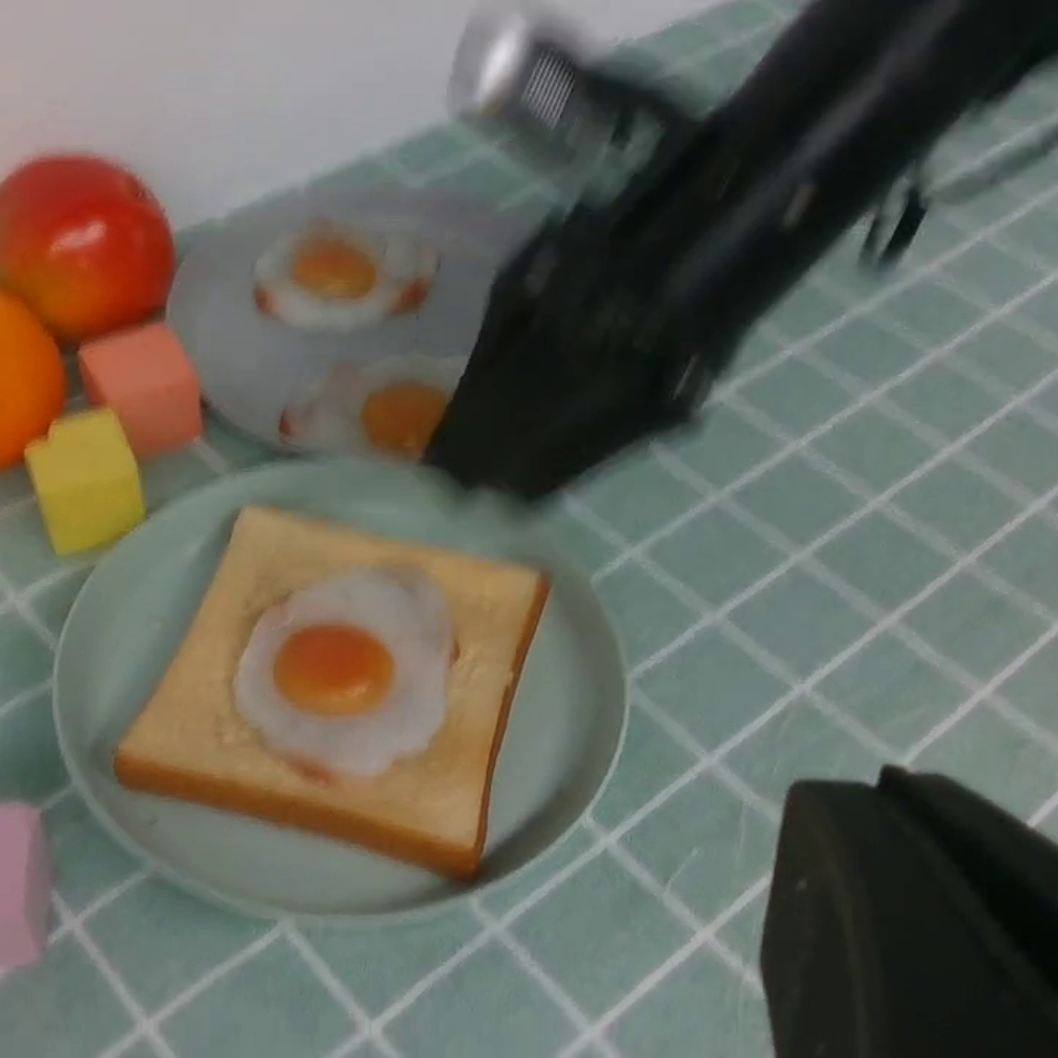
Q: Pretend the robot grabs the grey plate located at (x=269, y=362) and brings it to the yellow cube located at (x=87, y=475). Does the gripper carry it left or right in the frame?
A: left
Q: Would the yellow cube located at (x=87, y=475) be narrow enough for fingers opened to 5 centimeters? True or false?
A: true
